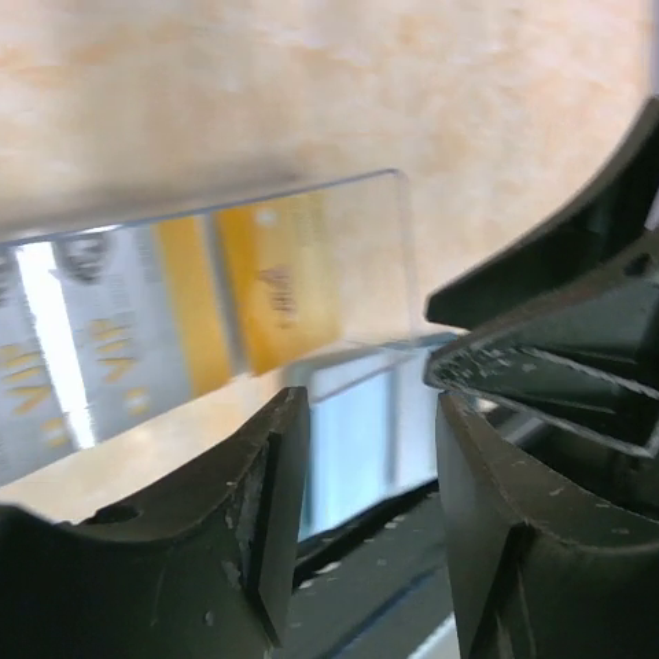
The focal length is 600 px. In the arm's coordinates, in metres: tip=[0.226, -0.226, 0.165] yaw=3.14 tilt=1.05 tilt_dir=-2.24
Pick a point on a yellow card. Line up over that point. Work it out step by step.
Yellow card: pixel (275, 246)
Spot straight below the gripper: (116, 348)
Gap right in the image ~ 0.078 m
Gap up in the image ~ 0.043 m
Image right, in the arm's axes = (cos(yaw), sin(yaw)) = (cos(3.14), sin(3.14)) = (-1.000, 0.002)
Image up, in the arm's axes = (-sin(yaw), cos(yaw)) = (-0.002, -1.000)
Move = gap right * image right + gap up * image up = 0.078 * (-1.000, 0.002) + 0.043 * (-0.002, -1.000) = (-0.078, -0.043) m
New position = tip + move = (0.226, -0.226) + (-0.078, -0.043) = (0.148, -0.269) m
Length of the move = sqrt((-0.078)**2 + (-0.043)**2) = 0.089 m
Lined up already (within 0.02 m)? 0.089 >= 0.02, so no
